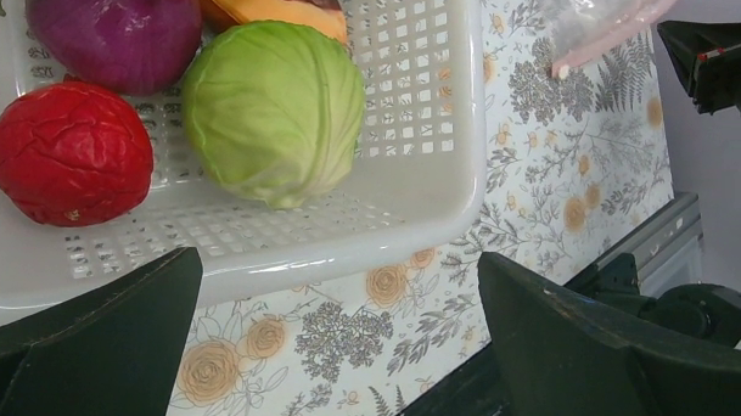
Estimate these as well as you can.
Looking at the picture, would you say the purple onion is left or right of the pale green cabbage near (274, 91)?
Left
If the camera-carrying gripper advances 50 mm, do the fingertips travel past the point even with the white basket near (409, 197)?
No
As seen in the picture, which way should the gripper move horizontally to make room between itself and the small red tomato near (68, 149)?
Right
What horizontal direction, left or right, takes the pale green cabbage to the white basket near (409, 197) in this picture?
Right
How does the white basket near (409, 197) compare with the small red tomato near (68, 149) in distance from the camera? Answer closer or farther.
Farther
